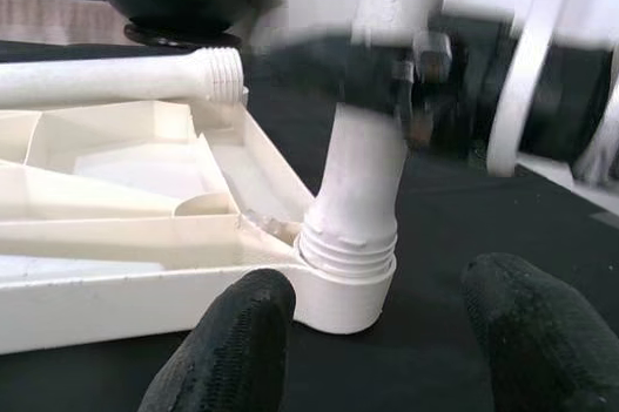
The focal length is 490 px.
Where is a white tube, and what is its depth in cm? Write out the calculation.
Pixel: (206, 74)
Edges: (105, 59), (106, 101)
Span in the image = √((106 − 105)² + (101 − 59)²) = 42 px
Actual span ≈ 3.5 cm
Depth = focal length × actual span ÷ span in the image = 490 × 3.5 ÷ 42 = 40.8 cm
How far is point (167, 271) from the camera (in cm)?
23.0
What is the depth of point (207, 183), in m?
0.351
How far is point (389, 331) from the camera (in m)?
0.270
